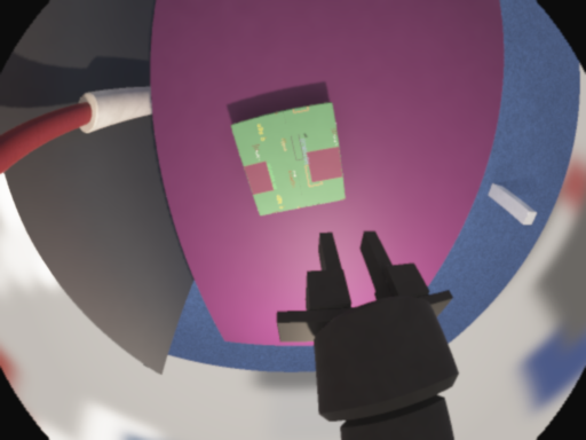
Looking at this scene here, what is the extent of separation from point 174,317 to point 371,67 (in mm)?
1092

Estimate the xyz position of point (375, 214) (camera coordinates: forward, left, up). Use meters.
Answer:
(0.396, -0.171, 0.011)

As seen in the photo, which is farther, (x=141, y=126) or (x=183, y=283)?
(x=183, y=283)

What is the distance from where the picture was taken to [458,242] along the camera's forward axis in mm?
1550

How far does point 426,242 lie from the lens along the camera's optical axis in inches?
17.50

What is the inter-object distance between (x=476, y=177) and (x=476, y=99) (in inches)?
7.36

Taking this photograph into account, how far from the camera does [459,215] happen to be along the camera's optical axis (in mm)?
402

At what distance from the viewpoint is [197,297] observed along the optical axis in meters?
1.886

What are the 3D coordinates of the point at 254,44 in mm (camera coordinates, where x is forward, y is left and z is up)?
(224, 58, 267)

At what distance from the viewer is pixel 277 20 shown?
0.661 ft

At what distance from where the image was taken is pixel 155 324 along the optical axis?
59.2 centimetres

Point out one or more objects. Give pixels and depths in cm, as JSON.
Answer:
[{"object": "box", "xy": [291, 157], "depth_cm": 30.4}]

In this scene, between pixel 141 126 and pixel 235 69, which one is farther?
pixel 141 126

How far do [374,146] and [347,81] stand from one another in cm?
12.0

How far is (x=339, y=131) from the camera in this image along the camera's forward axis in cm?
30.6

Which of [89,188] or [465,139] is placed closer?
[465,139]

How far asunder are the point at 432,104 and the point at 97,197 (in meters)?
0.788

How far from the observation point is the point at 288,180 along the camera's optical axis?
1.067 ft
